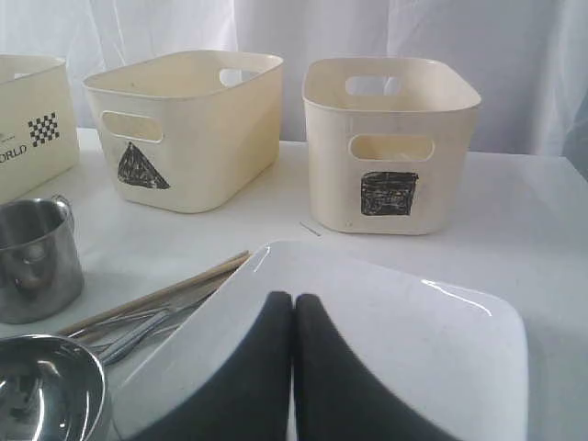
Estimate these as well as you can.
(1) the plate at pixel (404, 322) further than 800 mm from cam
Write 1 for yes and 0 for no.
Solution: 0
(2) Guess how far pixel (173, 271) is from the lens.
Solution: 427 mm
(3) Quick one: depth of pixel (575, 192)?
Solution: 540 mm
